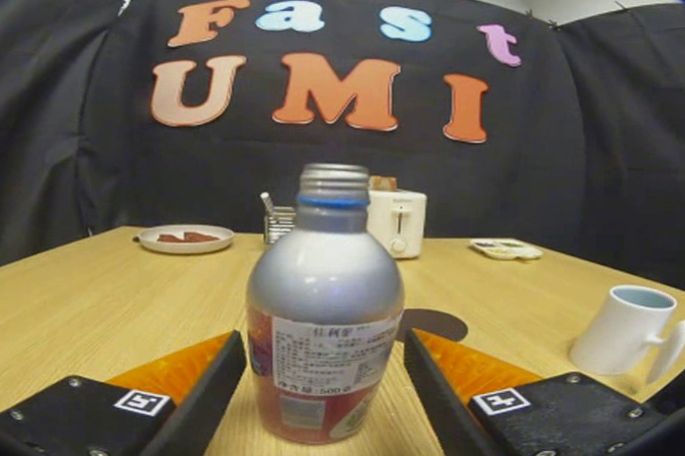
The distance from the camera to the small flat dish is 717 millimeters.
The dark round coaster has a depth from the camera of 348 millimeters.
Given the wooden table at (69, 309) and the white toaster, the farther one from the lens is the white toaster.
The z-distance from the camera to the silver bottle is 119 millimeters.
